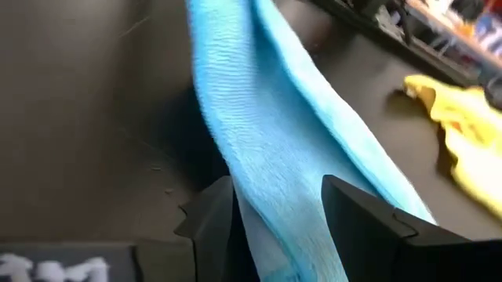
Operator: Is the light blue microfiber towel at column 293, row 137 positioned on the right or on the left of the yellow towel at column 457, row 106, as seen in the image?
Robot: Left.
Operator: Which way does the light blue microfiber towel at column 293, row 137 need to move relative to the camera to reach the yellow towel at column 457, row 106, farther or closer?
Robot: Farther.
